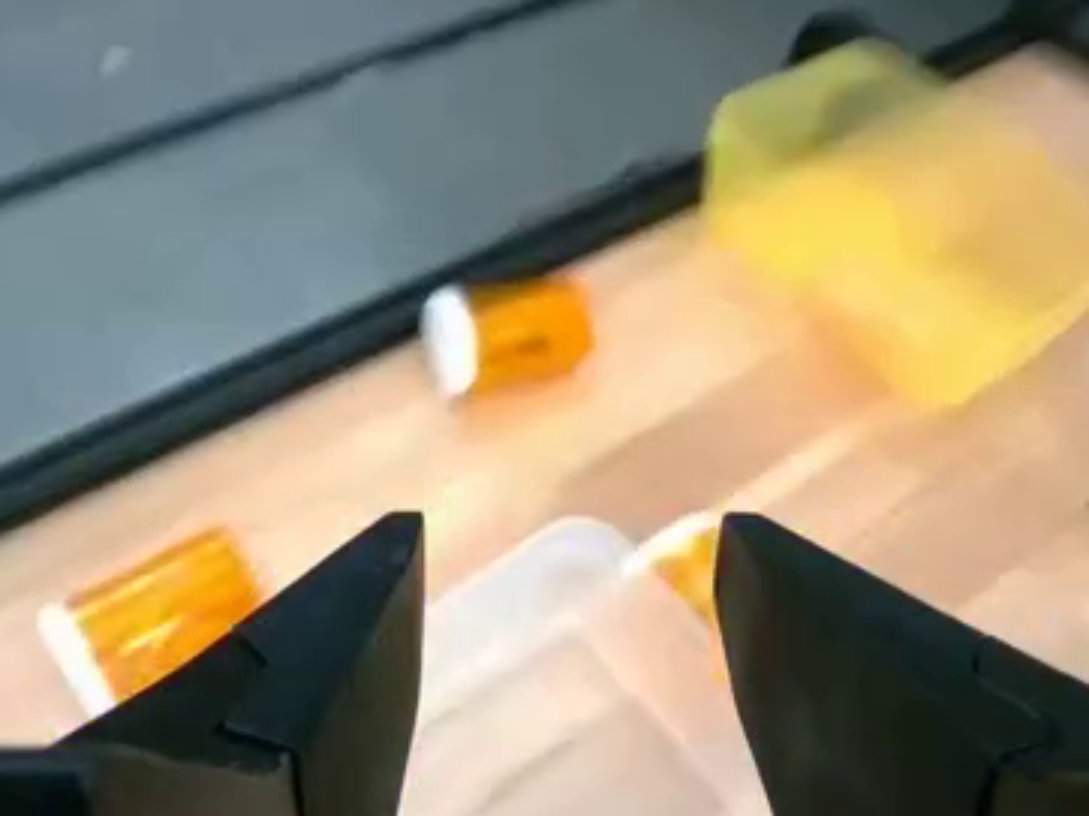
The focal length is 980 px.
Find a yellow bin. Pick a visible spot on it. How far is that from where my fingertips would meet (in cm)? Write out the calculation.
Where the fingertips would meet: at (568, 573), depth: about 11.0 cm
Yellow bin: at (946, 245), depth: about 54.6 cm
Forward = object depth - fingertip depth = 54.6 - 11.0 = 43.6 cm
Right of the fingertips: about 25.4 cm
Down from the fingertips: about -10.8 cm
Straight-line distance = sqrt(forward^2 + right^2 + down^2) = sqrt(43.6^2 + 25.4^2 + (-10.8)^2) = 51.6 cm
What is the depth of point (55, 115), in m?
1.794
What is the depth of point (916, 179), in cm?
55.3
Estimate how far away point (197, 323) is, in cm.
151.6
